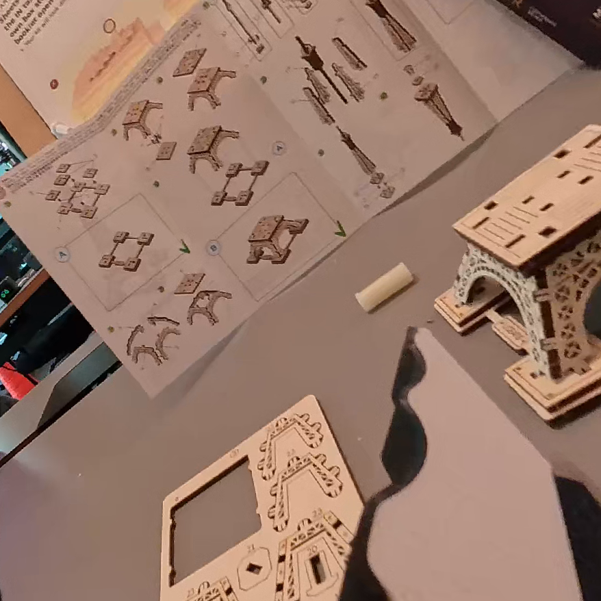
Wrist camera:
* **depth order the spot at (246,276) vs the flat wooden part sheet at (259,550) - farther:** The spot at (246,276)
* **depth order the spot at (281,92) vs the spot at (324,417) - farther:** The spot at (281,92)
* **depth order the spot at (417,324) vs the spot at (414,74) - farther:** The spot at (414,74)
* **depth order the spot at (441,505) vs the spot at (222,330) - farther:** The spot at (222,330)
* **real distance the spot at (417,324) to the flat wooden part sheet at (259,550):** 11.3 cm
